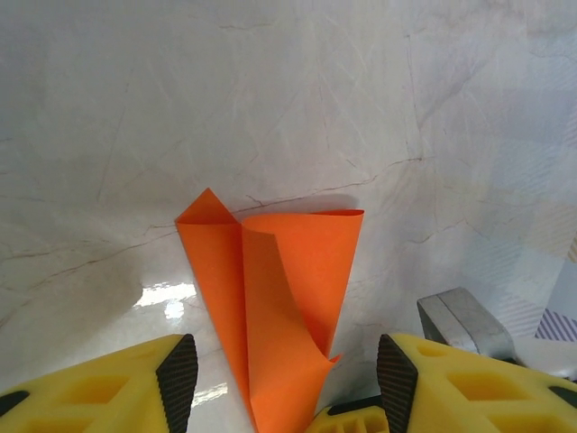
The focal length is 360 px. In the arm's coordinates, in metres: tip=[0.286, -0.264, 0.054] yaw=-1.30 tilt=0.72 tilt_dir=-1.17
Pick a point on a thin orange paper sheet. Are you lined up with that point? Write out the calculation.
Thin orange paper sheet: at (271, 272)
Where the gripper would land if it went straight down: (218, 297)
Error right in the image: about 0.014 m
Error up in the image: about 0.010 m
Image right, in the arm's axes = (cos(yaw), sin(yaw)) = (cos(-1.30), sin(-1.30)) = (0.267, -0.964)
Image up, in the arm's axes = (-sin(yaw), cos(yaw)) = (0.964, 0.267)
Move = error right * image right + error up * image up = 0.014 * (0.267, -0.964) + 0.010 * (0.964, 0.267) = (0.013, -0.011) m
Target = tip + move = (0.286, -0.264) + (0.013, -0.011) = (0.299, -0.275) m
Distance to move = sqrt(0.013^2 + (-0.011)^2) = 0.017 m
Lined up (within 0.02 m)? 0.017 < 0.02, so yes
